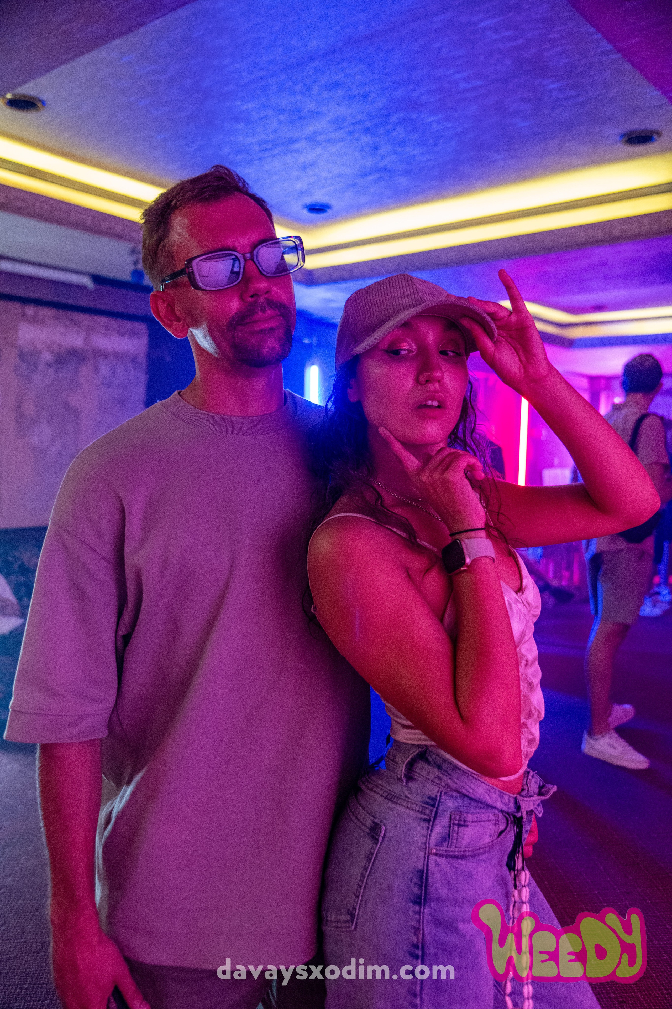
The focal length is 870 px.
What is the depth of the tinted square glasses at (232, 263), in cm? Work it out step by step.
Edge pixels: (160, 282), (305, 252)
Real size: about 18.5 cm
Apparent size = sqrt((305 - 160)^2 + (282 - 252)^2) = 148 px
Depth = focal length * real size / apparent size = 870 * 18.5 / 148 = 108.8 cm
